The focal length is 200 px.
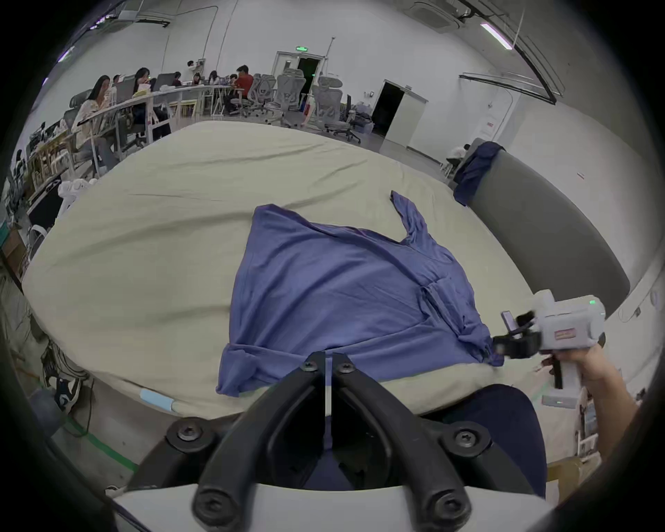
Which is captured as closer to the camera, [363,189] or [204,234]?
[204,234]

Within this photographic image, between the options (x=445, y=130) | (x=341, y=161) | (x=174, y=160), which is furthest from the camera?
(x=445, y=130)

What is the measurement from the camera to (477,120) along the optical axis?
4881 millimetres

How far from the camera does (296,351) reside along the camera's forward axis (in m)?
0.245

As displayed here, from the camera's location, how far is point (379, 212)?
58.4cm

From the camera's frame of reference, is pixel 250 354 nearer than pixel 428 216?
Yes

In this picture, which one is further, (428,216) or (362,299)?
(428,216)

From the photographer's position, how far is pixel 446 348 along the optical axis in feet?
1.037

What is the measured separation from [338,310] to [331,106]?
10.047 feet

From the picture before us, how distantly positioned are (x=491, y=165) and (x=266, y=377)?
63.31 inches

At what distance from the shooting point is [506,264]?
2.398ft

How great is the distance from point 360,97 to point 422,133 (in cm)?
267.6

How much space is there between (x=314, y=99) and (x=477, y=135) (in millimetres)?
7182

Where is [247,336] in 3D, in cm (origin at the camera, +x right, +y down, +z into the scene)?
(-11.2, 9.2, 23.5)

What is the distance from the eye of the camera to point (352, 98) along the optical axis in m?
4.954

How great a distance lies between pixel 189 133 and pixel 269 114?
428.2 cm

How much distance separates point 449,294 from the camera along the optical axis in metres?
0.400

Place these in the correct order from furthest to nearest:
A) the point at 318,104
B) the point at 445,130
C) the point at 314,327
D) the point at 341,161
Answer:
the point at 445,130 → the point at 318,104 → the point at 341,161 → the point at 314,327

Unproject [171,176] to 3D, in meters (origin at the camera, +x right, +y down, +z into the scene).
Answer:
(-0.480, -0.272, 0.418)

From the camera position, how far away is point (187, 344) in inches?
7.95

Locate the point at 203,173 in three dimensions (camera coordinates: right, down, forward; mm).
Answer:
(-381, -277, 462)

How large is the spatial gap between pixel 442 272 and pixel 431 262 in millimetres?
39

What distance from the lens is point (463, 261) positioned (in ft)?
1.866
